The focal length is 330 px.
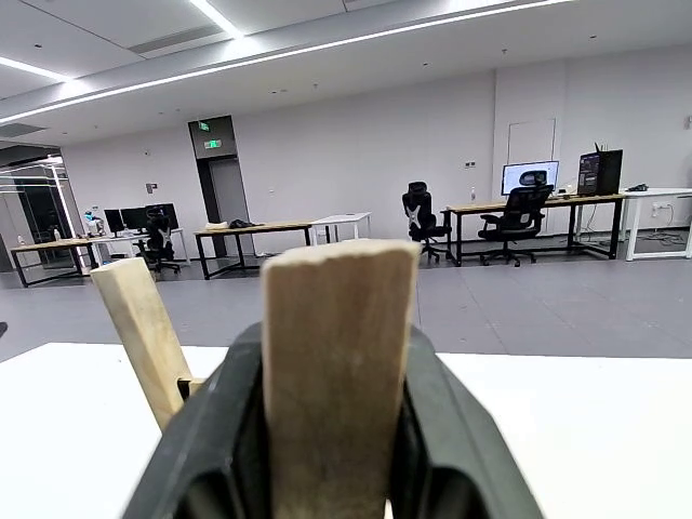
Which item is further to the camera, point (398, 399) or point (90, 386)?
point (90, 386)

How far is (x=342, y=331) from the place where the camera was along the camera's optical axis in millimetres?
58

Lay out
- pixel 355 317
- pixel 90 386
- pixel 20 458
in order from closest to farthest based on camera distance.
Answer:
pixel 355 317, pixel 20 458, pixel 90 386

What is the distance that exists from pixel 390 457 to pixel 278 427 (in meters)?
0.023

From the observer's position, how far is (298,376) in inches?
2.38

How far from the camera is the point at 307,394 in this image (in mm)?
61

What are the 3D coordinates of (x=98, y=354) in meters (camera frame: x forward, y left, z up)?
(0.554, 0.408, -0.113)

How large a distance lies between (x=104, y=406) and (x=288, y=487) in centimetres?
46.9

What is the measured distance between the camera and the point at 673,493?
23.6 cm

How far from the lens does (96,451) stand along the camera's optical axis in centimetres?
34.5

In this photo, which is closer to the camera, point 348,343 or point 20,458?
point 348,343

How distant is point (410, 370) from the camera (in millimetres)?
68

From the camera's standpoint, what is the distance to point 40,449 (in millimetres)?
356

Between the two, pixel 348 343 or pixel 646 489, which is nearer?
pixel 348 343

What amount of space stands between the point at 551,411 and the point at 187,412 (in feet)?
1.219

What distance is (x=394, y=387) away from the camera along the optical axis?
6.2 centimetres

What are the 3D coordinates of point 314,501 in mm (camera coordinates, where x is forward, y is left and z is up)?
(69, 6, -45)

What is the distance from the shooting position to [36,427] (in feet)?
1.289

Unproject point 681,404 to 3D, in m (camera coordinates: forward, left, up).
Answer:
(0.311, -0.330, -0.114)

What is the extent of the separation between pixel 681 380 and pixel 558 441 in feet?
0.578

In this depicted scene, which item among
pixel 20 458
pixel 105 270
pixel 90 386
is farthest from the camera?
pixel 90 386

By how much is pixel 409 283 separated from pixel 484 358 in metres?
0.412

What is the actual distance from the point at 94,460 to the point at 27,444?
0.108 m
